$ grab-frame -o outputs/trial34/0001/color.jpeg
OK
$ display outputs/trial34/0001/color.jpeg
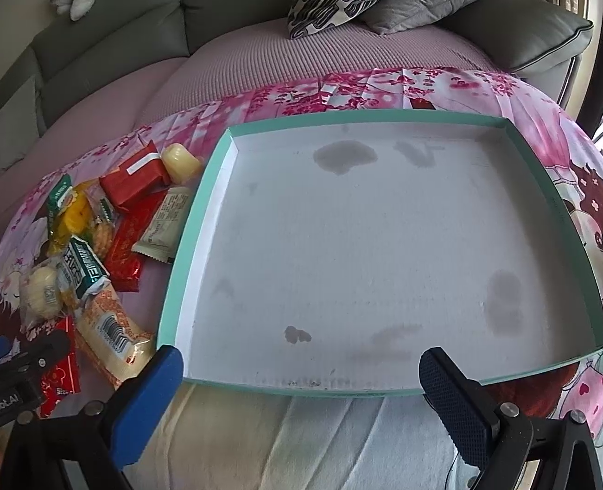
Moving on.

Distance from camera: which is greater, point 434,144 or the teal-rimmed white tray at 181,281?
Point 434,144
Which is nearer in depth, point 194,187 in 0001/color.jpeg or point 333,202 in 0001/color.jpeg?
Point 333,202 in 0001/color.jpeg
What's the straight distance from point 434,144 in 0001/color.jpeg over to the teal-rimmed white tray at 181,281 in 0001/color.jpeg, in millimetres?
249 millimetres
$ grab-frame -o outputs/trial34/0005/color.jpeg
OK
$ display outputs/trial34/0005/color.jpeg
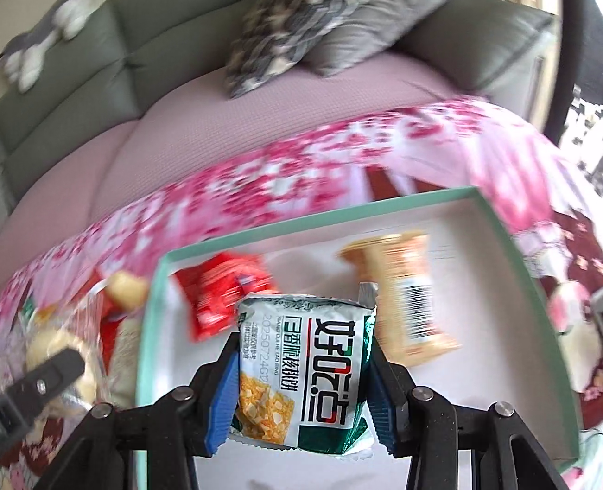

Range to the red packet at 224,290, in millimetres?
178 millimetres
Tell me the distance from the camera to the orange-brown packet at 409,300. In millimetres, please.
155 millimetres
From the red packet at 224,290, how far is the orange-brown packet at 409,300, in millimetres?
115 millimetres
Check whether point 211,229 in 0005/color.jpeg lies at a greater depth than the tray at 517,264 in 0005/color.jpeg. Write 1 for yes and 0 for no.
1
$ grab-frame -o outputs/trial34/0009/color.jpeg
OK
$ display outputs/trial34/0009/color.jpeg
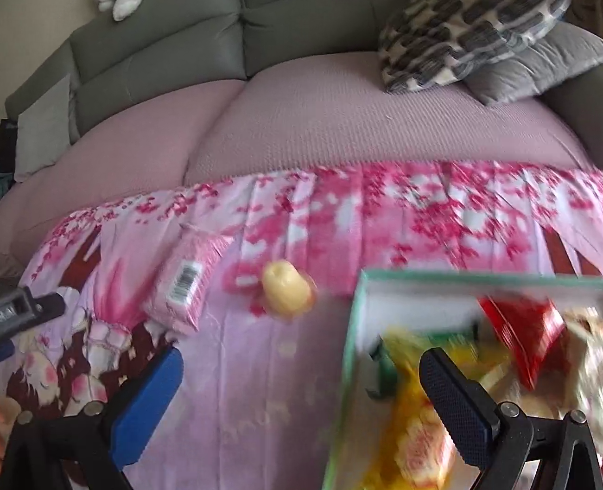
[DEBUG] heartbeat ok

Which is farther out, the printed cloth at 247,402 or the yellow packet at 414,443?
The printed cloth
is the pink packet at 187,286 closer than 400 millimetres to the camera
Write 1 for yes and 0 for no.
1
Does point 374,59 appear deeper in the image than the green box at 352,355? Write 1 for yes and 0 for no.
1
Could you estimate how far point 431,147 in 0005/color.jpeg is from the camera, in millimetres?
289 millimetres
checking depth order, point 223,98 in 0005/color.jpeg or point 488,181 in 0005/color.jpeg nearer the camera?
Point 488,181 in 0005/color.jpeg
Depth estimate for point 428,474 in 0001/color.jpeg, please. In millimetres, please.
106 millimetres
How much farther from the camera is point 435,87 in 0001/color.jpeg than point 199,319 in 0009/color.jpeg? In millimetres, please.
77 millimetres
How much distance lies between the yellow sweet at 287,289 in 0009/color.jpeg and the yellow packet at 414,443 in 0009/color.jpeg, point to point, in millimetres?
139 millimetres
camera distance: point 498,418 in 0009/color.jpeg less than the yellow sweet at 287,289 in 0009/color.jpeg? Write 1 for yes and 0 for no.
1
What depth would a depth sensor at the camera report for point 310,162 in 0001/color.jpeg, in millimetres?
252 millimetres
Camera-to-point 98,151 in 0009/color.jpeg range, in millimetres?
591 millimetres
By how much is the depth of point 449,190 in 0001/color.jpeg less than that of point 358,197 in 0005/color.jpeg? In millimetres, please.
61 millimetres
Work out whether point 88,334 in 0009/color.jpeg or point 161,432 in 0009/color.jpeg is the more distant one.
Point 88,334 in 0009/color.jpeg
